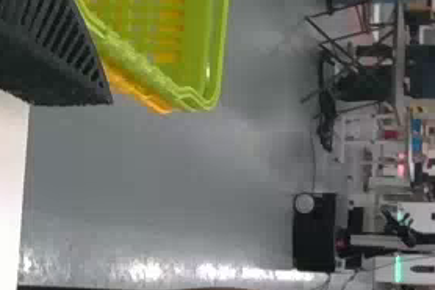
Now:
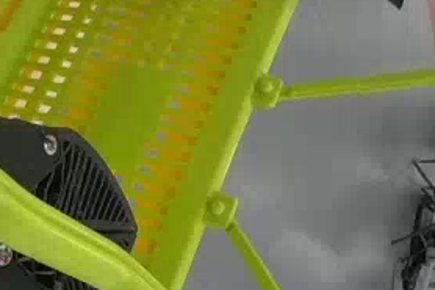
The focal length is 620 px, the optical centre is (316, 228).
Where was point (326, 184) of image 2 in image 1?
[229, 51]
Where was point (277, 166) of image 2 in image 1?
hidden
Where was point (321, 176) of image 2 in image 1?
hidden
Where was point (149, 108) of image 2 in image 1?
out of view
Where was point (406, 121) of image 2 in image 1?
out of view
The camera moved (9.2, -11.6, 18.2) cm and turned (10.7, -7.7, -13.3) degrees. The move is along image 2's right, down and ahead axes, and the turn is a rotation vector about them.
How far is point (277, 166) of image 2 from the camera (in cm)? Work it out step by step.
Match in image 1: hidden, so can't triangulate
Depth by eye ≈ 259.6 cm
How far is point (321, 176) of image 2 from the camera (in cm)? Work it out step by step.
Match in image 1: hidden, so can't triangulate
Depth by eye ≈ 308.6 cm
